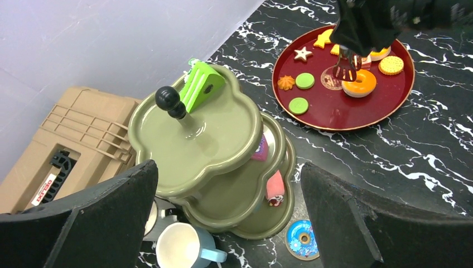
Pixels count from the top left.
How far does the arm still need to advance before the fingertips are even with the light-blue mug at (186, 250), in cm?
2.8cm

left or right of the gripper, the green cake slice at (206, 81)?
left

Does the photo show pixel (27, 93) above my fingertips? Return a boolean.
true

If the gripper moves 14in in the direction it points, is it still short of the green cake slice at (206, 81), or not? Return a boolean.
false

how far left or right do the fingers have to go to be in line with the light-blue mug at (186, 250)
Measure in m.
0.074m left

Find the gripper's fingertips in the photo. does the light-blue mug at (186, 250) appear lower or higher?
lower

